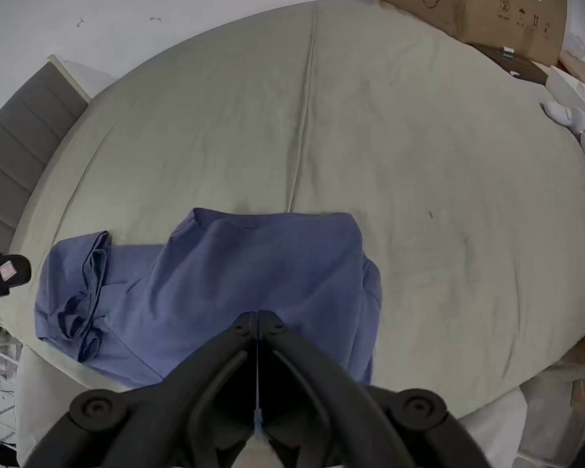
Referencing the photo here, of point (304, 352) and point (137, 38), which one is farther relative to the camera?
point (137, 38)

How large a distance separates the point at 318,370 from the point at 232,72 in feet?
1.621

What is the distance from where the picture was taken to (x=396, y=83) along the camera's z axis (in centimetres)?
27.1

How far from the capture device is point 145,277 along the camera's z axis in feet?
0.674

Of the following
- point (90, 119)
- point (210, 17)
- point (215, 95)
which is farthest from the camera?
point (210, 17)

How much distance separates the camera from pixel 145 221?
24.8 cm

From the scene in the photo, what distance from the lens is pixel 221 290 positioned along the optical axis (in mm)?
178

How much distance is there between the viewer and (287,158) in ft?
0.796

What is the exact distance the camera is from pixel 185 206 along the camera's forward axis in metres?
0.243

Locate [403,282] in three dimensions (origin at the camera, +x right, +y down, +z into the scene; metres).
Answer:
(0.088, 0.038, 0.169)

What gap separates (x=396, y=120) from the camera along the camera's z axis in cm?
23.9

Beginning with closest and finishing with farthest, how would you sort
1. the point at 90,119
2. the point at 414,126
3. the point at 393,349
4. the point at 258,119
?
the point at 393,349 < the point at 414,126 < the point at 258,119 < the point at 90,119

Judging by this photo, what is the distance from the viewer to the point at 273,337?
0.082 meters

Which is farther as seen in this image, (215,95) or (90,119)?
(90,119)

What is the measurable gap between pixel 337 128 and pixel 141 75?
808 millimetres

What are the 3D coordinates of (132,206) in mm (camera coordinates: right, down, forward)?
(-219, -36, 265)

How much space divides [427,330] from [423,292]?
0.096 ft

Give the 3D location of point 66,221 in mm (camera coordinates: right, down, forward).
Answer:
(-434, -16, 299)

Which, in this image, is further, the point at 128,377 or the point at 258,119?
the point at 258,119

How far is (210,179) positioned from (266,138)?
8.5 cm

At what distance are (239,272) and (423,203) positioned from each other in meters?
0.173

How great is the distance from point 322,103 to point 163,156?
0.244 m

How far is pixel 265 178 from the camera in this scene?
23.6 cm
